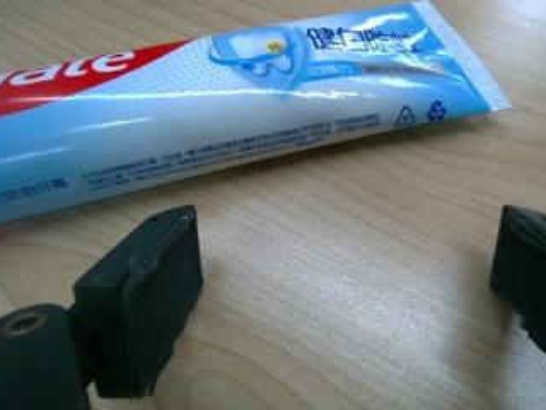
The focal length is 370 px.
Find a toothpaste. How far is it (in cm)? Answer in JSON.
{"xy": [86, 130], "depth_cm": 9.2}
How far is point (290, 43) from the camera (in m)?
0.112
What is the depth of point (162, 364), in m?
0.071
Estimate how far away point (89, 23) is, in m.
0.158
